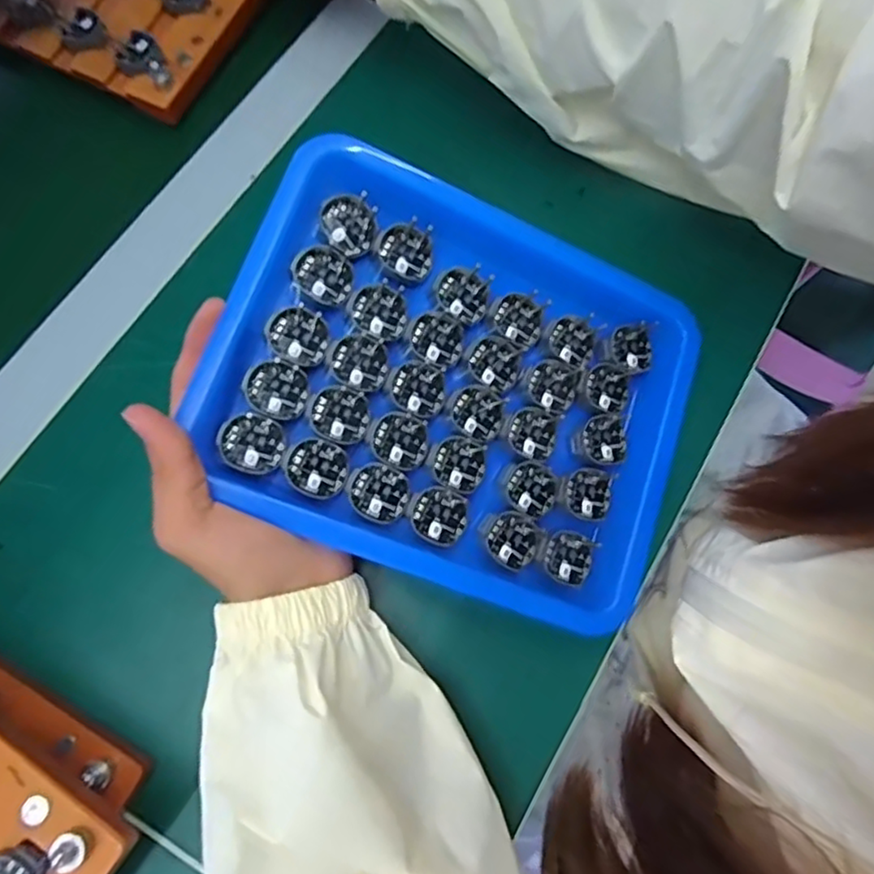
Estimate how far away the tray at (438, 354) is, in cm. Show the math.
Edge pixels: (228, 295), (664, 487)
Real span ≈ 22.4 cm
Apparent span = √((664 - 228)² + (487 - 295)²) = 476 px
Focal length ≈ 650 px
Distance from the camera = focal length · real span / apparent span = 650 · 22.4 / 476 = 30.6 cm
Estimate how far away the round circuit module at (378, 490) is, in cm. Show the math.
Edge pixels: (346, 492), (410, 492)
Real span ≈ 2.9 cm
Apparent span = 410 - 346 = 64 px
Distance from the camera = focal length · real span / apparent span = 650 · 2.9 / 64 = 29.5 cm
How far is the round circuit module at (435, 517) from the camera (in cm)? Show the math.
Edge pixels: (438, 486), (438, 547)
Real span ≈ 2.8 cm
Apparent span = 547 - 486 = 61 px
Distance from the camera = focal length · real span / apparent span = 650 · 2.8 / 61 = 29.8 cm
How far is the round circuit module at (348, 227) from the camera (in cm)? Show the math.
Edge pixels: (353, 194), (353, 260)
Real span ≈ 3.1 cm
Apparent span = 260 - 194 = 66 px
Distance from the camera = focal length · real span / apparent span = 650 · 3.1 / 66 = 30.5 cm
